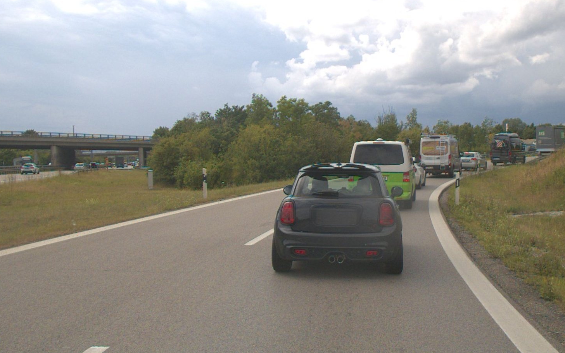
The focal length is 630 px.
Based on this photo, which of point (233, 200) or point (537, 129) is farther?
point (537, 129)

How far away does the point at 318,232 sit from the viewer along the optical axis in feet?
25.6

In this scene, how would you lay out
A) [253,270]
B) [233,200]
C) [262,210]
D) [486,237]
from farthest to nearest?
[233,200], [262,210], [486,237], [253,270]

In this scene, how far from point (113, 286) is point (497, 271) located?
5164 millimetres

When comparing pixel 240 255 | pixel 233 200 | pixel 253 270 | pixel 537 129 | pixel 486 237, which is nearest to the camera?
pixel 253 270

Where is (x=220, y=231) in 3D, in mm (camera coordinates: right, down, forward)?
(-1277, 1068, 13010)

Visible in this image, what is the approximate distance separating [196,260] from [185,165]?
35.9 metres

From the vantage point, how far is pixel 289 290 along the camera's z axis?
7.74 metres

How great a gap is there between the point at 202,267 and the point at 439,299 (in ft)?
11.3

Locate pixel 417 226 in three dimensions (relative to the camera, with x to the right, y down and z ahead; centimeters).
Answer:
(297, 106, 1370)

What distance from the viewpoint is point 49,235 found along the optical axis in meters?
12.1

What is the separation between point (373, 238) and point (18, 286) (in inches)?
166

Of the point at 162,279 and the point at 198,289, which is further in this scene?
the point at 162,279

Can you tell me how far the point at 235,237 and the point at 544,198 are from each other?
10813 mm

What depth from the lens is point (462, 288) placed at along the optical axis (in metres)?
7.22

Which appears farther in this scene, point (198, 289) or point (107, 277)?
point (107, 277)

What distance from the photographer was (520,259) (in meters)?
9.45

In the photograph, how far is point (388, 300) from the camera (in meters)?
6.81

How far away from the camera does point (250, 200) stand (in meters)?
21.6

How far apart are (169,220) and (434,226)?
626 cm

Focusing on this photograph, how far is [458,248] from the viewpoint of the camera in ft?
34.3

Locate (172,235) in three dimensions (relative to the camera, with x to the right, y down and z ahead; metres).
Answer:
(-2.13, 1.08, 12.38)

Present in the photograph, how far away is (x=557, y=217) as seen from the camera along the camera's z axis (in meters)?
14.9
